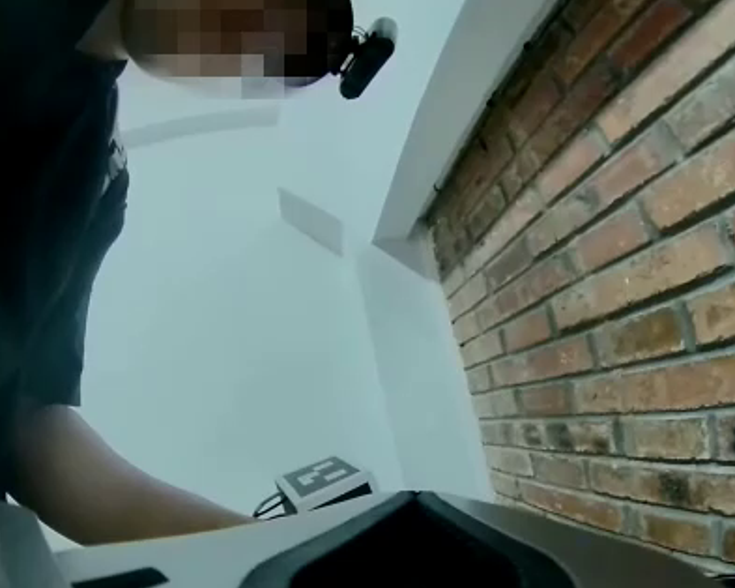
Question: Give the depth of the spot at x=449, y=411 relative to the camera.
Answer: 57.6 centimetres.

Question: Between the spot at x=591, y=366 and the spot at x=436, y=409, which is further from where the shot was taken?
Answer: The spot at x=436, y=409.

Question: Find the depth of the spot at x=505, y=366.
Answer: 45.9 centimetres.

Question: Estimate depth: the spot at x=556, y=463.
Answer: 32.2 centimetres.

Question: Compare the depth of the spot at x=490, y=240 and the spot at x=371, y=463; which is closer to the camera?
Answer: The spot at x=490, y=240.

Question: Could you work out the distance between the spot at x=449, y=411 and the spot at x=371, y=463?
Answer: 26.8 centimetres.

